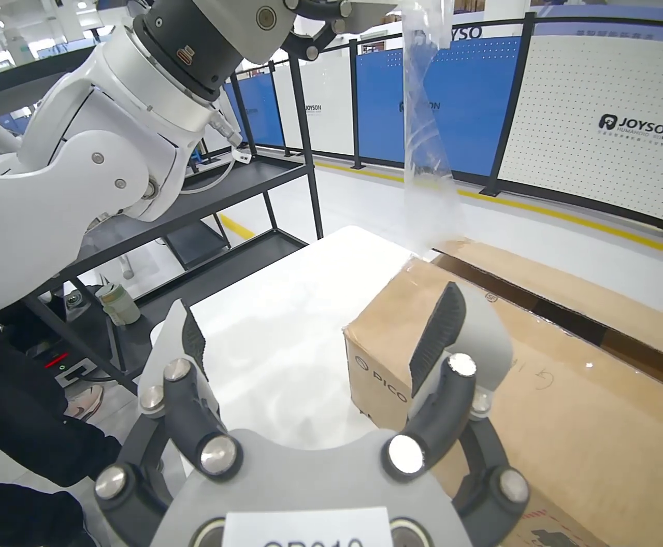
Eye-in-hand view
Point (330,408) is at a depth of 0.36 m.
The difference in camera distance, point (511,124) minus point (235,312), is 1.22 m.
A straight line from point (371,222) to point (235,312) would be 1.63 m long.
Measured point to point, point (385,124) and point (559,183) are 1.60 m apart.
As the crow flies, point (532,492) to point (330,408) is 0.25 m.
